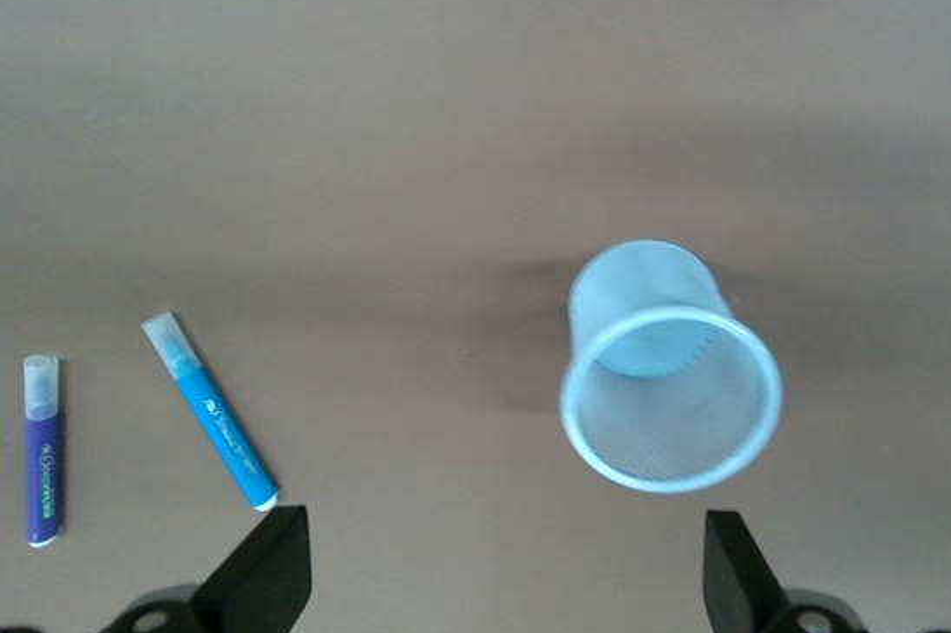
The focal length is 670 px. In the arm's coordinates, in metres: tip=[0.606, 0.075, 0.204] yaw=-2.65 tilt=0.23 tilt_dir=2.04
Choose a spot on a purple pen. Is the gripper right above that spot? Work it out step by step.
Purple pen: at (40, 370)
Spot straight below the gripper: (536, 263)
Gap right in the image ≈ -0.279 m
Gap up in the image ≈ -0.057 m
Image right, in the arm's axes = (cos(yaw), sin(yaw)) = (cos(-2.65), sin(-2.65)) = (-0.882, -0.472)
Image up, in the arm's axes = (-sin(yaw), cos(yaw)) = (0.472, -0.882)
Move = gap right × image right + gap up × image up = -0.279 × (-0.882, -0.472) + (-0.057) × (0.472, -0.882) = (0.219, 0.182) m
Goal = tip + move = (0.606, 0.075) + (0.219, 0.182) = (0.825, 0.257) m
Length of the move = √(0.219² + 0.182²) = 0.285 m
Lined up (within 0.02 m)? 0.285 ≥ 0.02, so no
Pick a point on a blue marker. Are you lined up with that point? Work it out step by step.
Blue marker: at (198, 391)
Spot straight below the gripper: (536, 263)
Gap right in the image ≈ -0.193 m
Gap up in the image ≈ -0.072 m
Image right, in the arm's axes = (cos(yaw), sin(yaw)) = (cos(-2.65), sin(-2.65)) = (-0.882, -0.472)
Image up, in the arm's axes = (-sin(yaw), cos(yaw)) = (0.472, -0.882)
Move = gap right × image right + gap up × image up = -0.193 × (-0.882, -0.472) + (-0.072) × (0.472, -0.882) = (0.136, 0.155) m
Goal = tip + move = (0.606, 0.075) + (0.136, 0.155) = (0.742, 0.230) m
Length of the move = √(0.136² + 0.155²) = 0.206 m
Lined up (within 0.02 m)? 0.206 ≥ 0.02, so no
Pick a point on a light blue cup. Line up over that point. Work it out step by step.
Light blue cup: at (672, 391)
Spot straight below the gripper: (536, 263)
Gap right in the image ≈ 0.071 m
Gap up in the image ≈ -0.064 m
Image right, in the arm's axes = (cos(yaw), sin(yaw)) = (cos(-2.65), sin(-2.65)) = (-0.882, -0.472)
Image up, in the arm's axes = (-sin(yaw), cos(yaw)) = (0.472, -0.882)
Move = gap right × image right + gap up × image up = 0.071 × (-0.882, -0.472) + (-0.064) × (0.472, -0.882) = (-0.093, 0.023) m
Goal = tip + move = (0.606, 0.075) + (-0.093, 0.023) = (0.513, 0.098) m
Length of the move = √((-0.093)² + 0.023²) = 0.096 m
Lined up already (within 0.02 m)? 0.096 ≥ 0.02, so no
